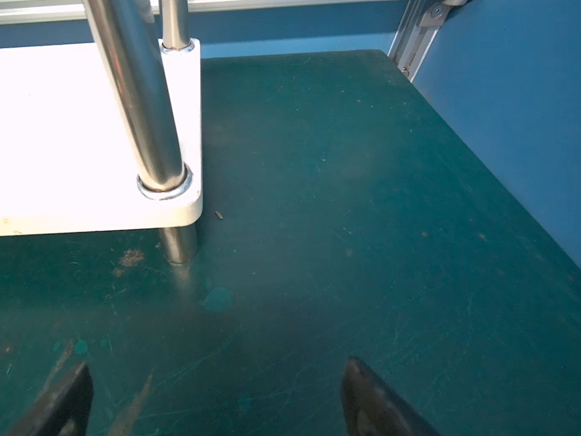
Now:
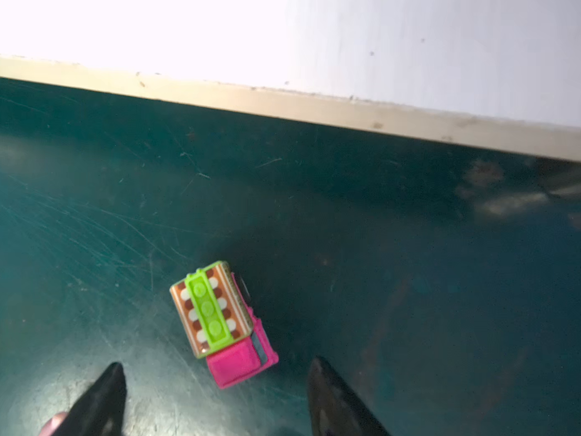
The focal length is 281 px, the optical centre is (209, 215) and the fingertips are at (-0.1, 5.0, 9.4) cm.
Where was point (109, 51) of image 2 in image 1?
out of view
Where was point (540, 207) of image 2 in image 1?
[164, 271]
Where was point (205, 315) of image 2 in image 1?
out of view
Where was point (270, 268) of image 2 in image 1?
out of view
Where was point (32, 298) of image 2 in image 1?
out of view
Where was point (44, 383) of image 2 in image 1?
out of view
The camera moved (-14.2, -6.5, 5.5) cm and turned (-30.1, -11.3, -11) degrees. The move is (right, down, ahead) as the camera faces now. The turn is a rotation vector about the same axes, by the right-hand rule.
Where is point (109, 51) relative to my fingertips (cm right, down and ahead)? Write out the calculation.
Match in image 1: out of view, so can't triangulate
Depth by eye ≈ 10.2 cm
Right of the camera ≈ -3.7 cm
Down from the camera ≈ -5.6 cm
Offset = (right, down, depth) − fingertips = (-3.7, -5.6, 10.2) − (-0.1, 5.0, 9.4) = (-3.6, -10.6, 0.8) cm
Between the fingers? no
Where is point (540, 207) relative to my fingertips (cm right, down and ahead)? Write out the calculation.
Match in image 1: (164, 271)
Lens distortion: small
With the camera's turn undone = (164, 271) rotated by (30.1, 11.3, 11) degrees = (225, 115)
Disparity in x = 225 − 540 = -315 px
Pixels from centre = 225 − 209 = 16 px
Depth = (focal length × move right − pixels from centre × move ahead) ÷ disparity = (281 × (-14.2) − 16 × 5.5) ÷ (-315) = (-3990.2 − 88) ÷ (-315) = -4078.2 ÷ (-315) = 12.9 cm
Right of the camera = (x − centre x) × depth ÷ focal length = (540 − 209) × 12.9 ÷ 281 = 15.2 cm
Down from the camera = (y − centre y) × depth ÷ focal length = (207 − 215) × 12.9 ÷ 281 = -0.4 cm
Offset = (right, down, depth) − fingertips = (15.2, -0.4, 12.9) − (-0.1, 5.0, 9.4) = (15.3, -5.4, 3.5) cm
Between the fingers? no
